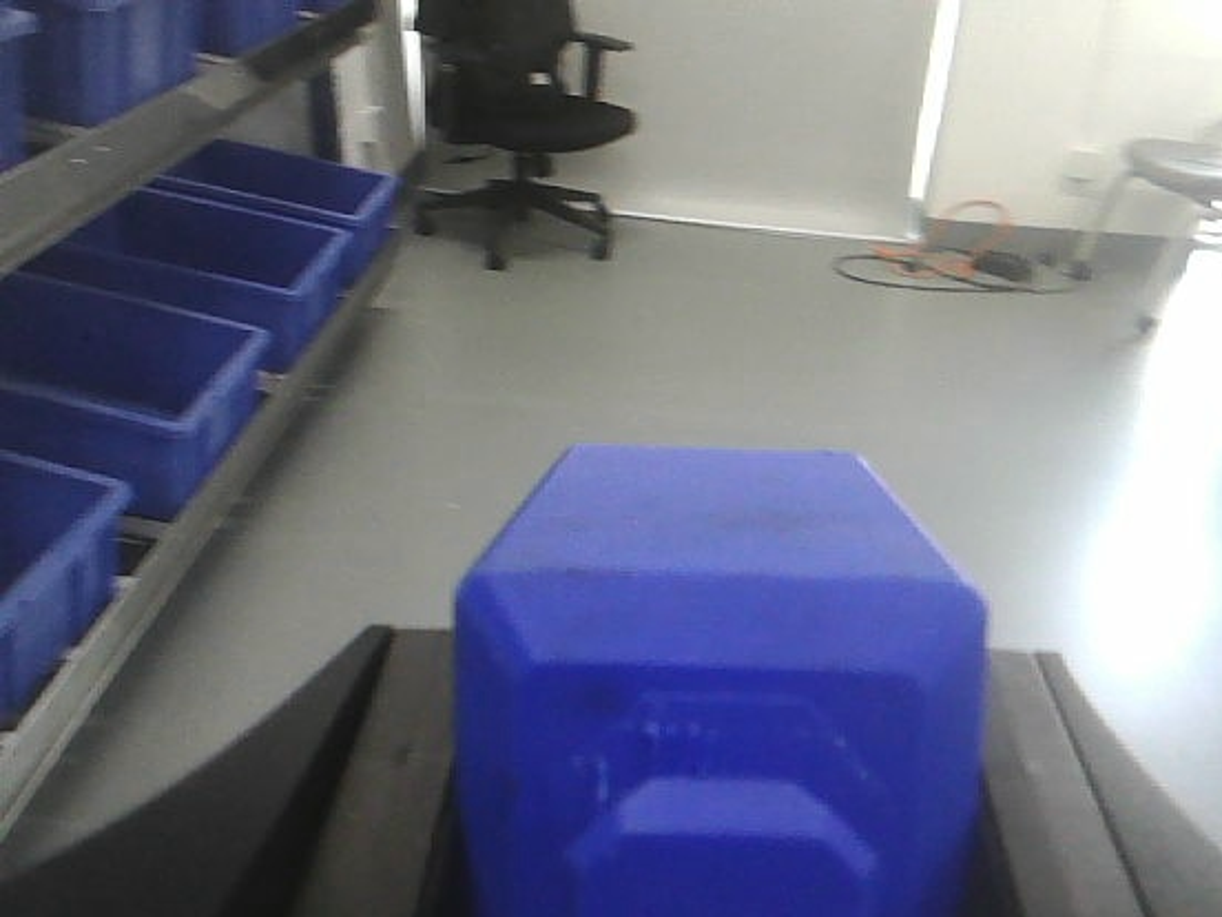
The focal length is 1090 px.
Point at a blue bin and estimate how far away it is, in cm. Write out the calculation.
Pixel: (720, 647)
Edge pixels: (457, 755), (979, 755)
Size in the image = 979 - 457 = 522 px
Actual size ≈ 4.1 cm
Depth = focal length · actual size / size in the image = 1090 · 4.1 / 522 = 8.6 cm
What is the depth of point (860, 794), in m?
0.080
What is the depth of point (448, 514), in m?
2.047
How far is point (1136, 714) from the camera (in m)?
1.680
